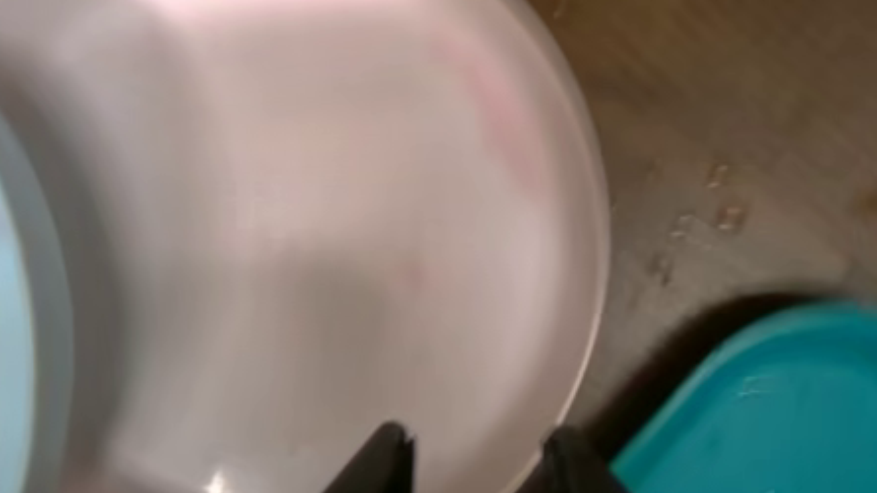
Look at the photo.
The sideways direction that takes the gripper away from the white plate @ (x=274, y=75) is right.
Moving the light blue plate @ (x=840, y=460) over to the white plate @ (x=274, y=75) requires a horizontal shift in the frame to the left.
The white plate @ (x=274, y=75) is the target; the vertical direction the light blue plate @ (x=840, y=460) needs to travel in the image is up.
